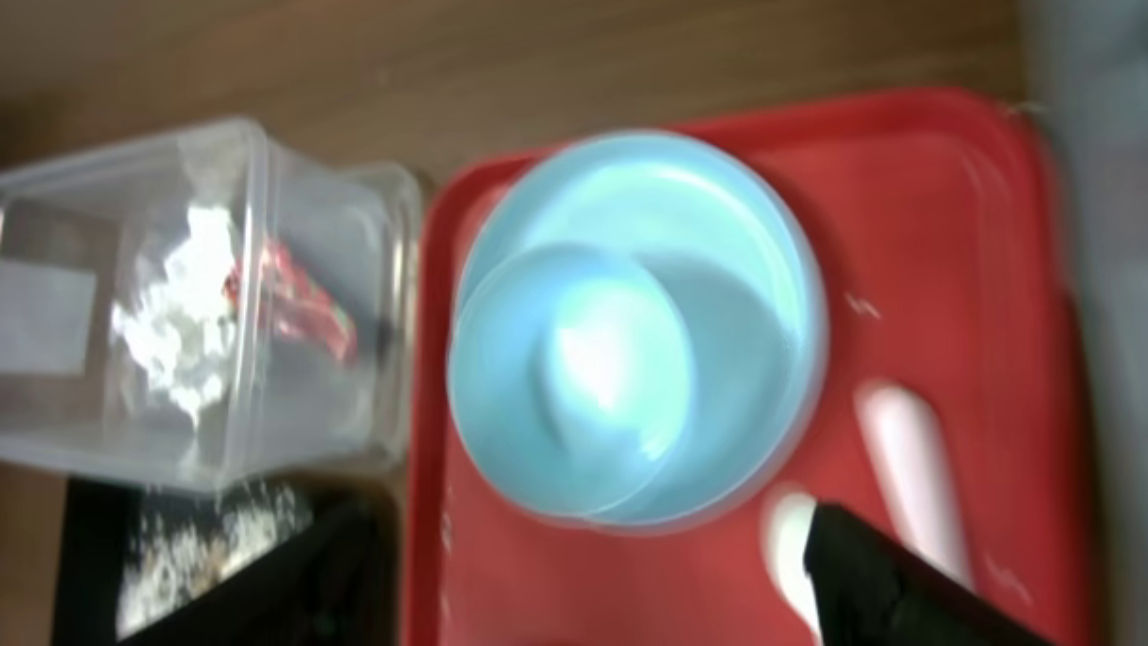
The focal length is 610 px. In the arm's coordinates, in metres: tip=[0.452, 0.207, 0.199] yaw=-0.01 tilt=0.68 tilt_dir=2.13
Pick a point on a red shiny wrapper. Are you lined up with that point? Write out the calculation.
Red shiny wrapper: at (303, 314)
Where the gripper would land, going straight down: (765, 440)
Offset right in the image ~ -0.225 m
Offset up in the image ~ 0.058 m
Image right, in the arm's axes = (cos(yaw), sin(yaw)) = (cos(-0.01), sin(-0.01)) = (1.000, -0.010)
Image up, in the arm's axes = (-sin(yaw), cos(yaw)) = (0.010, 1.000)
Move = offset right * image right + offset up * image up = -0.225 * (1.000, -0.010) + 0.058 * (0.010, 1.000) = (-0.224, 0.060) m
Target = tip + move = (0.452, 0.207) + (-0.224, 0.060) = (0.228, 0.267) m
Length of the move = sqrt((-0.224)**2 + 0.060**2) = 0.232 m
Lined up (within 0.02 m)? 0.232 >= 0.02, so no
